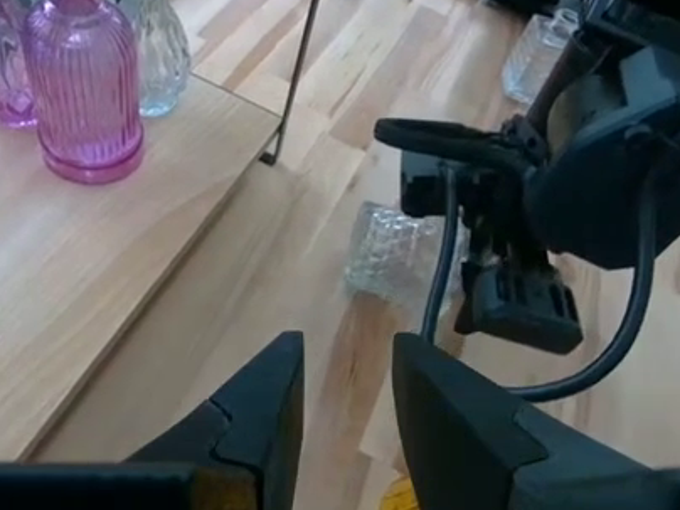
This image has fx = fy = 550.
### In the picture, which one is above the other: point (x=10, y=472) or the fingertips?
In the picture, the fingertips are above point (x=10, y=472).

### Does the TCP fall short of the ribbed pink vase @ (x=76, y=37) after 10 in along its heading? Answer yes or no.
no

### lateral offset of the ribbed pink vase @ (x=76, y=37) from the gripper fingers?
I'd say 13.1 cm left.

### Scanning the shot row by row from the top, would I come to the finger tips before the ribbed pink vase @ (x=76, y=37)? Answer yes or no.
No.

